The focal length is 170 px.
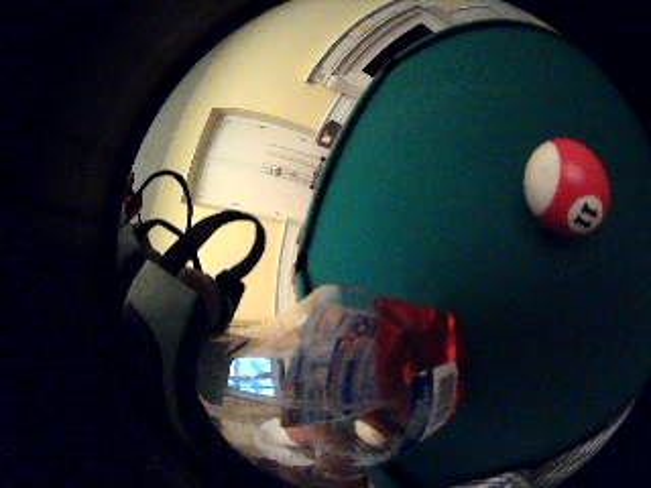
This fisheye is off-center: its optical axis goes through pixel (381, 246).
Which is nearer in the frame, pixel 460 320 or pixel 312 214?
pixel 460 320

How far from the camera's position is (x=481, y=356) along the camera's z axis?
10.5 cm

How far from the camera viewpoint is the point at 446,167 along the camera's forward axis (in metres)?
0.17

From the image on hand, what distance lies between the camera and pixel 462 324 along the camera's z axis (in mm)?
129

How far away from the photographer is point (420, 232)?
0.639 feet

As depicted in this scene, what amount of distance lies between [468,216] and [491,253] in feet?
0.14

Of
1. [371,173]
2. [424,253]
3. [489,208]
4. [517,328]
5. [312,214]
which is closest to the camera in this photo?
[517,328]

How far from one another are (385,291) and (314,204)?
0.53 meters

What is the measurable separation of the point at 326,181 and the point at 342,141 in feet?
0.57

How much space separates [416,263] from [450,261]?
4.6 cm

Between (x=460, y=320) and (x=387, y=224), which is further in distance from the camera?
(x=387, y=224)

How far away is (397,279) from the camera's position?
212 millimetres

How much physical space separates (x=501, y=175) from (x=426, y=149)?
0.413 ft

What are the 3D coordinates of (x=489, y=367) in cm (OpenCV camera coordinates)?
(9.0, 10.1, 9.5)

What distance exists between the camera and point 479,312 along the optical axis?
4.73 inches

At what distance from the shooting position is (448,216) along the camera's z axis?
16.5 cm

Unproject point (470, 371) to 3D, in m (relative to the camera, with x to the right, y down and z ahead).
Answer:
(0.080, 0.112, 0.107)

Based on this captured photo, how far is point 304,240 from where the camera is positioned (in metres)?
0.65

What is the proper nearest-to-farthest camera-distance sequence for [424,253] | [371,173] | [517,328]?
[517,328], [424,253], [371,173]

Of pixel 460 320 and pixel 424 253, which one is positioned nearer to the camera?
pixel 460 320

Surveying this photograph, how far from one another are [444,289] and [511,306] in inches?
2.69

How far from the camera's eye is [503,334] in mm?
97

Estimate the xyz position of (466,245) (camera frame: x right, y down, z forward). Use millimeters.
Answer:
(79, -1, 143)
